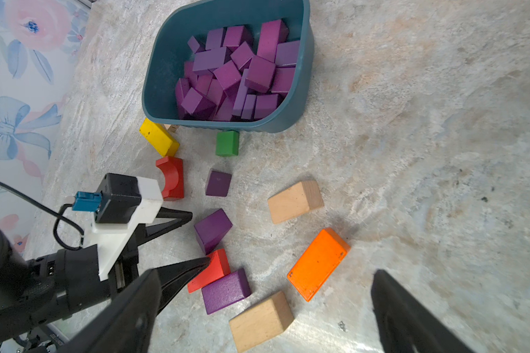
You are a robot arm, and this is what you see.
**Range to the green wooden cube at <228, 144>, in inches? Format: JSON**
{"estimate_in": 13.0}

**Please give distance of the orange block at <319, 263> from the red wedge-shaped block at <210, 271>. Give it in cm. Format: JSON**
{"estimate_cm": 14.9}

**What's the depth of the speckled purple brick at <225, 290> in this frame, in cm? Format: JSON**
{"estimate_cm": 28.8}

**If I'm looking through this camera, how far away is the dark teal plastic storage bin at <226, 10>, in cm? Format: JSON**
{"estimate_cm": 31.1}

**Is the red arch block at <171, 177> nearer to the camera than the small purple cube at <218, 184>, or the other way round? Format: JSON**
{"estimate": "small purple cube"}

